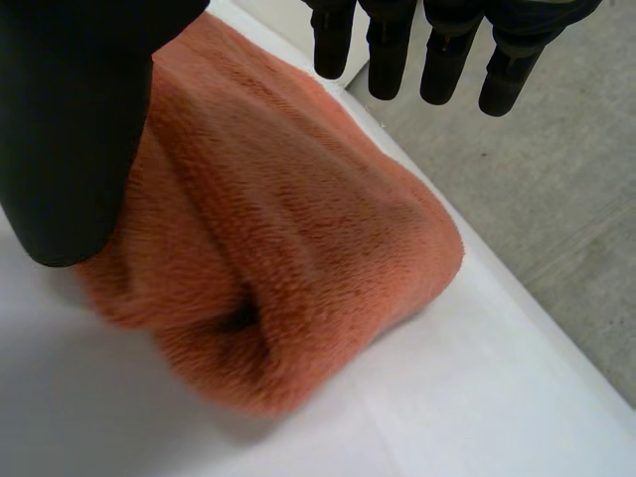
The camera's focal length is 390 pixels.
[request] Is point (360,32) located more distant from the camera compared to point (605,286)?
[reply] yes
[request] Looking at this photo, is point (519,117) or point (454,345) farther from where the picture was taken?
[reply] point (519,117)
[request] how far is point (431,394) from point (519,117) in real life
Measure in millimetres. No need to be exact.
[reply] 610
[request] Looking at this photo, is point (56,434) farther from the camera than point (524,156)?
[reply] no
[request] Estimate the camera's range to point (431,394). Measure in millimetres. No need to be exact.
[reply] 191
